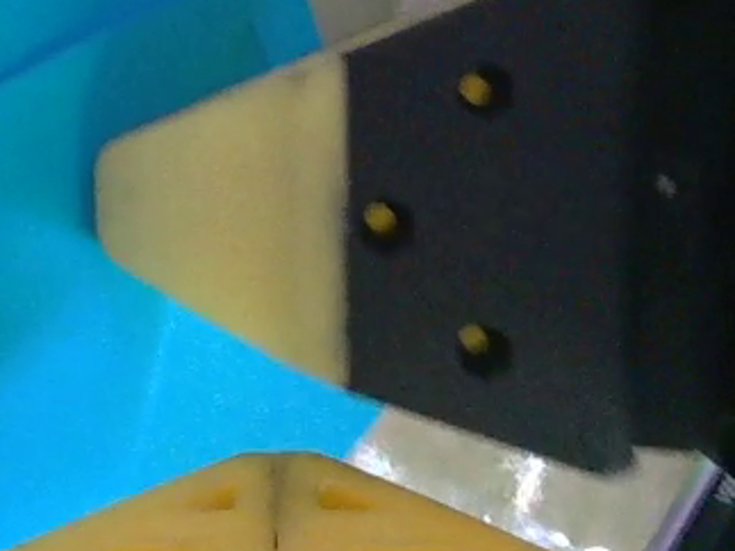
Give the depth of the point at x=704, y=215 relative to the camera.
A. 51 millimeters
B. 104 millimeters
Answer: B. 104 millimeters
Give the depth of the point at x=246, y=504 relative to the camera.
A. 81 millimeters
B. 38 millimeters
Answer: A. 81 millimeters
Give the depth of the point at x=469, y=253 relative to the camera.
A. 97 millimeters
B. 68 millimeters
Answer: A. 97 millimeters
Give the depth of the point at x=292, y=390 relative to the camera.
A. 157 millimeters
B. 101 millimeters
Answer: A. 157 millimeters
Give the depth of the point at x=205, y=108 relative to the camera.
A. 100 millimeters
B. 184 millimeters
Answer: A. 100 millimeters
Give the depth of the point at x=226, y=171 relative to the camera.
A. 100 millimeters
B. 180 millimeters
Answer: A. 100 millimeters
